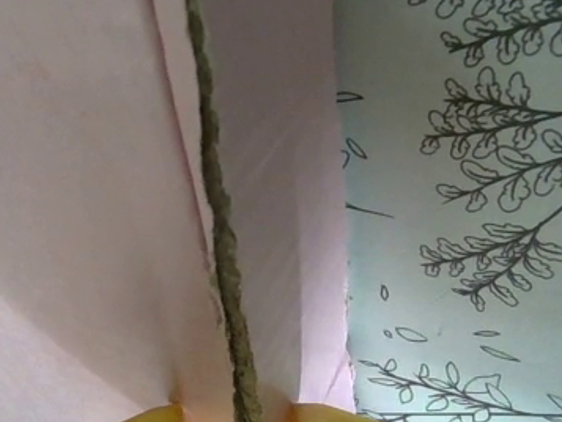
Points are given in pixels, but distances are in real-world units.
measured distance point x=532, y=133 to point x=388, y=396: 6.3 centimeters.
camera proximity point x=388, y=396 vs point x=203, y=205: Point x=203, y=205.
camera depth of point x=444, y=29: 7.3 centimeters.
